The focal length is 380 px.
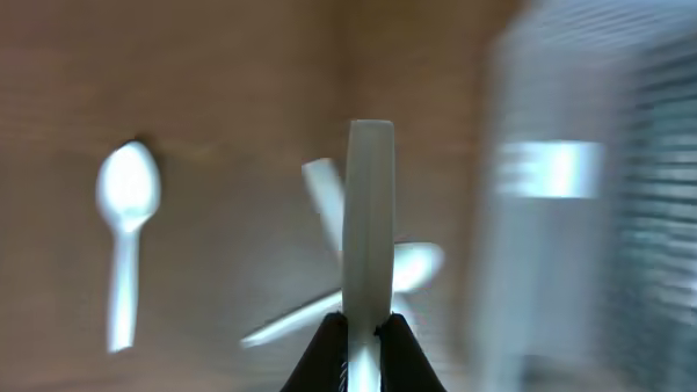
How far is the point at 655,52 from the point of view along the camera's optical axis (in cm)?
29.2

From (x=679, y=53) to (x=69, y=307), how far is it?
533 millimetres

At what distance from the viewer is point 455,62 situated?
29.8cm

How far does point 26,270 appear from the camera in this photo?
307mm

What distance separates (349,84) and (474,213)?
5.79 inches

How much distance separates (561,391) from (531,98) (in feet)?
0.850

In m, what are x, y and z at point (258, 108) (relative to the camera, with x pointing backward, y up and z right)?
(-0.299, 0.069, -0.071)

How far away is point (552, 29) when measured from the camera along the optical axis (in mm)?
294

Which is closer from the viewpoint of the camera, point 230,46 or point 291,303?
point 230,46

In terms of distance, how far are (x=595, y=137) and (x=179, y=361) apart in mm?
395

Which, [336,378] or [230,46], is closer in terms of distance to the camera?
[336,378]

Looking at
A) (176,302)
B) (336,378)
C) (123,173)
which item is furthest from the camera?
(176,302)

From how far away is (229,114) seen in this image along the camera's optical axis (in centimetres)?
29.9

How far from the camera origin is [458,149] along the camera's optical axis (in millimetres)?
305

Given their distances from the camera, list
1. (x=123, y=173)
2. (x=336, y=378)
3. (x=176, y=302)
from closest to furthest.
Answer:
(x=336, y=378), (x=123, y=173), (x=176, y=302)

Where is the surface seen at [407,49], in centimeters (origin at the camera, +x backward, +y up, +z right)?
(-29.7, 11.6, 4.7)

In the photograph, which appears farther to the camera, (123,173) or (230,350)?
(230,350)

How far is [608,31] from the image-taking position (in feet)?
0.961

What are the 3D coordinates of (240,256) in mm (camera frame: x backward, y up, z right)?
(-310, -50, -88)

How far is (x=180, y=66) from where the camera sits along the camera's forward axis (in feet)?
0.967

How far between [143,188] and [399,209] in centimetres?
20.0

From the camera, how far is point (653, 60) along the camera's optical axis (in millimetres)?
293

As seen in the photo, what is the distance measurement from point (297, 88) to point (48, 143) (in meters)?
0.199
